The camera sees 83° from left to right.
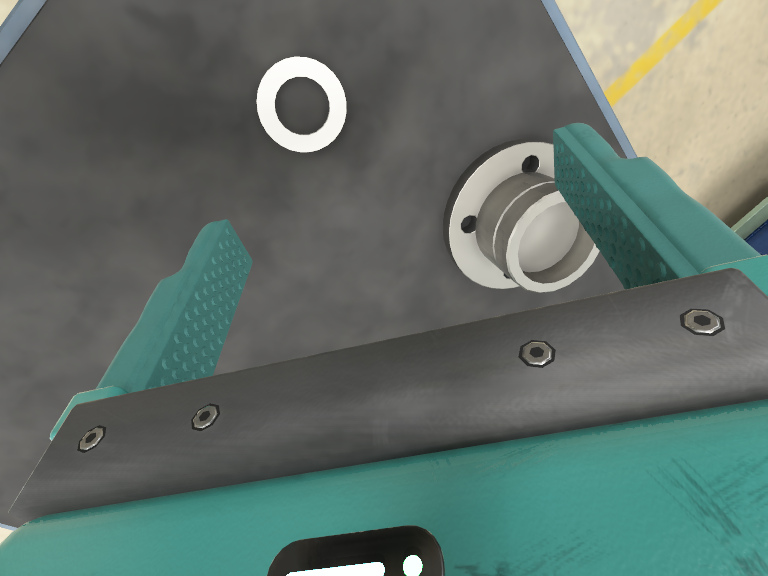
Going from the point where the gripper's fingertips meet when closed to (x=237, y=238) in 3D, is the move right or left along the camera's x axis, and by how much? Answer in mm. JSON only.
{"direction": "left", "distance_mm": 54}

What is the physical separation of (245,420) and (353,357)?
0.018m

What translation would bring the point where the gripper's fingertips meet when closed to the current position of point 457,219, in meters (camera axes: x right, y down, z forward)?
(0.056, -0.024, 0.189)

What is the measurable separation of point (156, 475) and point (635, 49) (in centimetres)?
155.4

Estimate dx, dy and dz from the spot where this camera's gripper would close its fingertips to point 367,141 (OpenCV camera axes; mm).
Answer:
(-13, -74, 158)

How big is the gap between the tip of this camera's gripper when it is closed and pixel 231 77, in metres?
0.183

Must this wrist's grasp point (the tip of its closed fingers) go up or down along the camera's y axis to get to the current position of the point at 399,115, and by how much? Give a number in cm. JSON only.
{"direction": "up", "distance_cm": 9.1}

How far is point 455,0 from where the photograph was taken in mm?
281

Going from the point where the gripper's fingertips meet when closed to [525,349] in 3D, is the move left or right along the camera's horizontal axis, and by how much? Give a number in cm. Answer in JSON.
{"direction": "right", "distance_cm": 1.8}

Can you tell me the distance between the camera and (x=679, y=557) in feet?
0.126

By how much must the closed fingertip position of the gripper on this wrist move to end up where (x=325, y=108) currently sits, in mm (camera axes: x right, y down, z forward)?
(-40, -90, 141)

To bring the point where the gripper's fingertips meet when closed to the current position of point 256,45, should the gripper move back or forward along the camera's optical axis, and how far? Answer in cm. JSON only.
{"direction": "forward", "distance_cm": 11.5}

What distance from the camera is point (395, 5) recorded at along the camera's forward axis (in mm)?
274

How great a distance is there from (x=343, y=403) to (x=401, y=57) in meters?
0.283

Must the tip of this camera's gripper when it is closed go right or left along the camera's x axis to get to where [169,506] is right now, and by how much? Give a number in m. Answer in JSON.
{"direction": "left", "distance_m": 0.030}

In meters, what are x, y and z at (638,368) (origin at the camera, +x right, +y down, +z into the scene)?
(0.031, 0.010, 0.053)

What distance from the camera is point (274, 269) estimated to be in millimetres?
334

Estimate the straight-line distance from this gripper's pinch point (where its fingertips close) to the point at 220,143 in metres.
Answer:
0.185

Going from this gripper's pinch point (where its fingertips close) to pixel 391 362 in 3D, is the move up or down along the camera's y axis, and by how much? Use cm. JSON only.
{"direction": "down", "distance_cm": 4.1}

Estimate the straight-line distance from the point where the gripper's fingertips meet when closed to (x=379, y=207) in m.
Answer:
0.186
